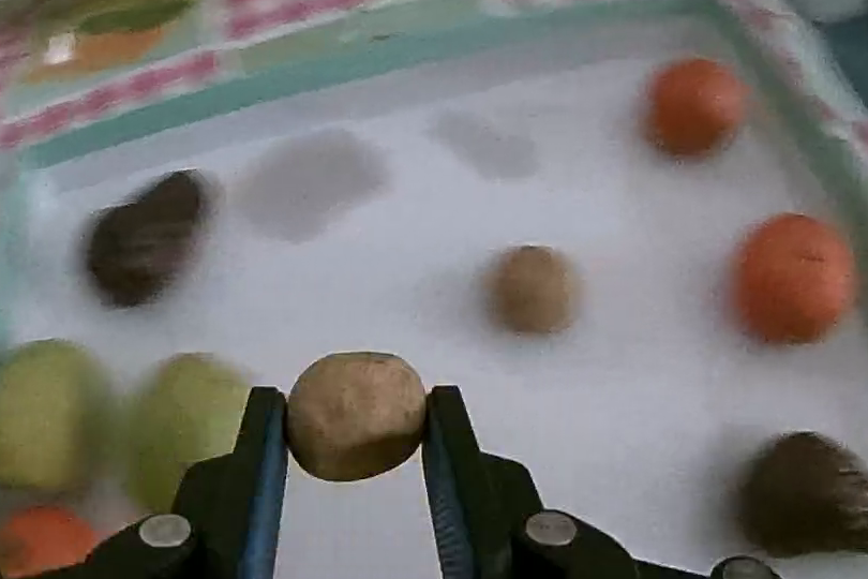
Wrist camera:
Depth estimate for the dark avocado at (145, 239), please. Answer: Around 21 centimetres.
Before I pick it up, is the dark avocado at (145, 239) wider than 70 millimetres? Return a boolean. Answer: False
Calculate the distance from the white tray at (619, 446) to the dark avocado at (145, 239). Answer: roughly 16 centimetres
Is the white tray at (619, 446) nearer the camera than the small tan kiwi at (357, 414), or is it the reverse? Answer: The small tan kiwi is nearer the lens.
